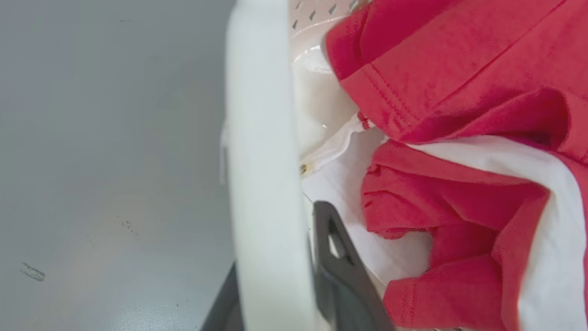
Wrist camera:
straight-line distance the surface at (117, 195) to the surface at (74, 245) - 0.063 metres.
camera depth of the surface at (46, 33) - 0.316 metres.
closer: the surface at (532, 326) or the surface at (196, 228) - The surface at (532, 326).
